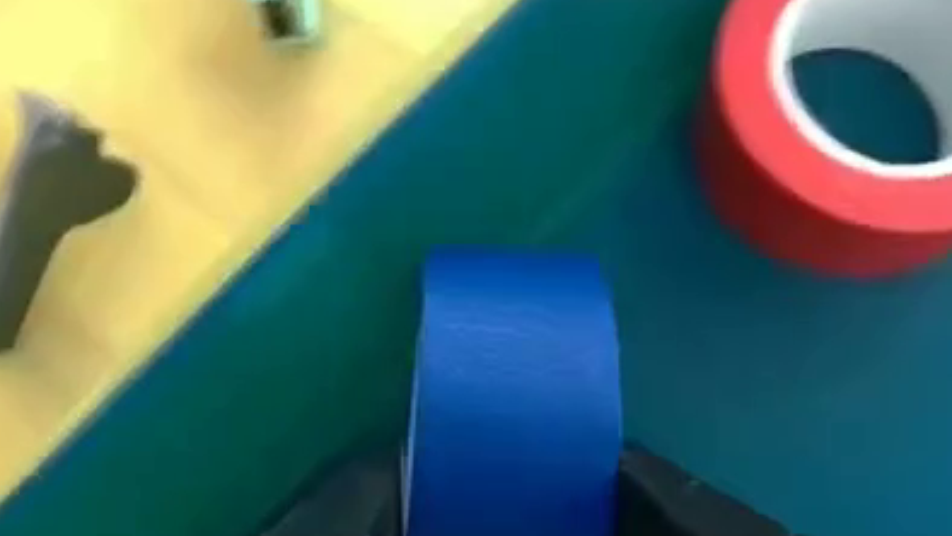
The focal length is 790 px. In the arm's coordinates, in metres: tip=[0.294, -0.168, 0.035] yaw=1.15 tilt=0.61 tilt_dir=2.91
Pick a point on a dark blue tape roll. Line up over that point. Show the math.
Dark blue tape roll: pixel (513, 409)
Spot straight below the gripper: (516, 482)
Offset right in the image ≈ 0.000 m
Offset up in the image ≈ 0.008 m
Image right, in the arm's axes = (cos(yaw), sin(yaw)) = (cos(1.15), sin(1.15)) = (0.408, 0.913)
Image up, in the arm's axes = (-sin(yaw), cos(yaw)) = (-0.913, 0.408)
Move = offset right · image right + offset up · image up = 0.000 · (0.408, 0.913) + 0.008 · (-0.913, 0.408) = (-0.007, 0.003) m
Target = tip + move = (0.294, -0.168) + (-0.007, 0.003) = (0.287, -0.165) m
Length of the move = √((-0.007)² + 0.003²) = 0.008 m
Already lined up (within 0.02 m)? 0.008 < 0.02, so yes
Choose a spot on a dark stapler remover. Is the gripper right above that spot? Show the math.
Dark stapler remover: pixel (25, 232)
Spot straight below the gripper: (516, 482)
Offset right in the image ≈ -0.093 m
Offset up in the image ≈ 0.048 m
Image right, in the arm's axes = (cos(yaw), sin(yaw)) = (cos(1.15), sin(1.15)) = (0.408, 0.913)
Image up, in the arm's axes = (-sin(yaw), cos(yaw)) = (-0.913, 0.408)
Move = offset right · image right + offset up · image up = -0.093 · (0.408, 0.913) + 0.048 · (-0.913, 0.408) = (-0.082, -0.065) m
Target = tip + move = (0.294, -0.168) + (-0.082, -0.065) = (0.212, -0.233) m
Length of the move = √((-0.082)² + (-0.065)²) = 0.105 m
Lined up (within 0.02 m)? 0.105 ≥ 0.02, so no
